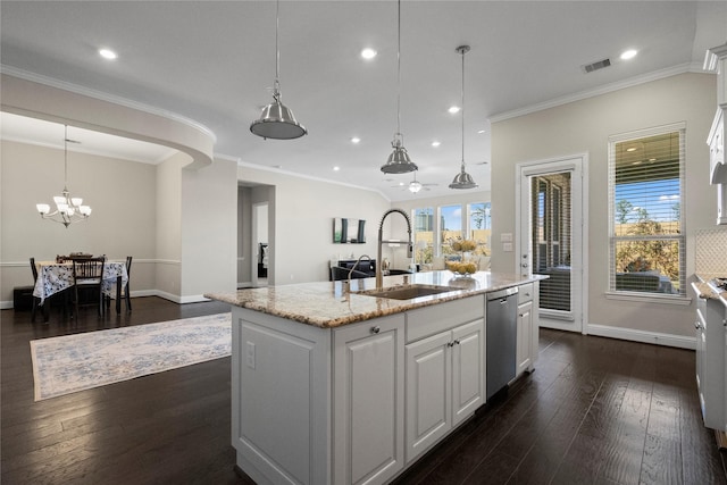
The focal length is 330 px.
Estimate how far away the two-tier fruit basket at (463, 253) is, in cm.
296.1
